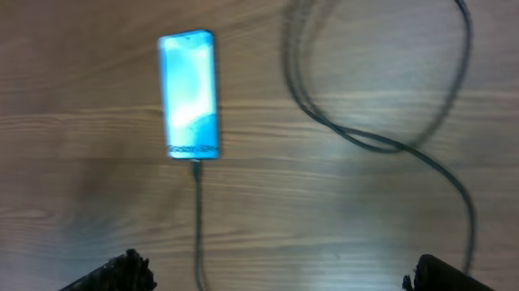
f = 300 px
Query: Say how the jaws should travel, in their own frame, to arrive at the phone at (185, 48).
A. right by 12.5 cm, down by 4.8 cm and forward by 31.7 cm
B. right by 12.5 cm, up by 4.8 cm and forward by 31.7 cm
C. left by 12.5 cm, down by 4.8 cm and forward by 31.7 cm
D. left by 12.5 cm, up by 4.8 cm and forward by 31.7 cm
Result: D. left by 12.5 cm, up by 4.8 cm and forward by 31.7 cm
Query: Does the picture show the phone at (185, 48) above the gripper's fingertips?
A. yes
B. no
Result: A. yes
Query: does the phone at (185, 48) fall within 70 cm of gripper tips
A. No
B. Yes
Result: B. Yes
